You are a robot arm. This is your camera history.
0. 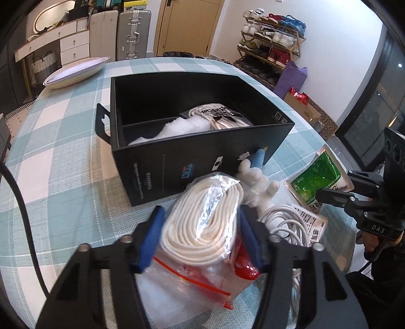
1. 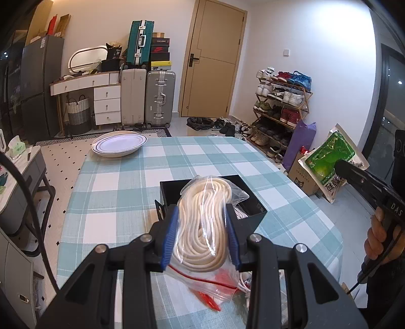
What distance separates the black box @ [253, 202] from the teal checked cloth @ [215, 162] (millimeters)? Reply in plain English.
Between the black box @ [253, 202] and the teal checked cloth @ [215, 162], the distance is 254 millimetres.
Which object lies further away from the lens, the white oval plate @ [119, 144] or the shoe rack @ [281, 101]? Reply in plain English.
Of the white oval plate @ [119, 144] and the shoe rack @ [281, 101], the more distant from the viewpoint is the shoe rack.
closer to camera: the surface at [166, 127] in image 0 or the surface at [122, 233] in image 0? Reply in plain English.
For the surface at [166, 127] in image 0 versus the surface at [122, 233] in image 0, closer to the camera is the surface at [122, 233] in image 0.
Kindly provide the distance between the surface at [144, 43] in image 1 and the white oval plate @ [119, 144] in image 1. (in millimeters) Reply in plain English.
Going straight from the surface at [144, 43] in image 1 to the white oval plate @ [119, 144] in image 1 covers 1573 millimetres.
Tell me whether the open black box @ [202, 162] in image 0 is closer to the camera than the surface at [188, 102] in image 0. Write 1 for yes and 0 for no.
1
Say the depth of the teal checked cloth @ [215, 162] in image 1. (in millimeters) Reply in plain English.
The distance from the camera to the teal checked cloth @ [215, 162] in image 1 is 530 millimetres.
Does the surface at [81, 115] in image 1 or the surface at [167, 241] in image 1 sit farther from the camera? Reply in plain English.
Between the surface at [81, 115] in image 1 and the surface at [167, 241] in image 1, the greater distance from the camera belongs to the surface at [81, 115] in image 1.
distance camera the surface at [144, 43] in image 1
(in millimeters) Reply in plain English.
The z-distance from the camera to the surface at [144, 43] in image 1 is 1252 millimetres.
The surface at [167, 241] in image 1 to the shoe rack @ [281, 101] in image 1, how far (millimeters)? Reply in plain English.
As the crow flies, the surface at [167, 241] in image 1 to the shoe rack @ [281, 101] in image 1 is 1715 millimetres.
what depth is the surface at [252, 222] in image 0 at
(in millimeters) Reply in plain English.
The surface at [252, 222] in image 0 has a depth from the camera of 88 millimetres.
